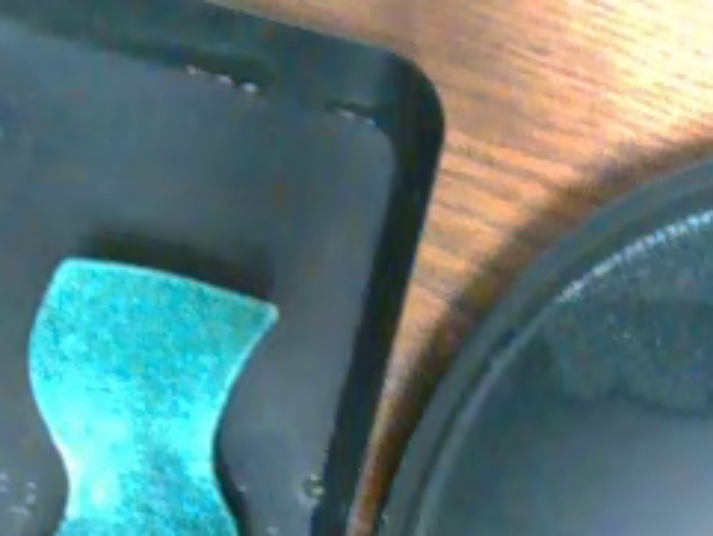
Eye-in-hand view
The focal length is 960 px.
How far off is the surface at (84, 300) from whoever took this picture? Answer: 286 millimetres
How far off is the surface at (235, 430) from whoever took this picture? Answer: 313 millimetres
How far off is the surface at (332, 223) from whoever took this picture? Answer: 332 millimetres
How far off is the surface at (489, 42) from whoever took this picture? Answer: 355 millimetres
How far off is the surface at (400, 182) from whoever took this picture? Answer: 334 millimetres
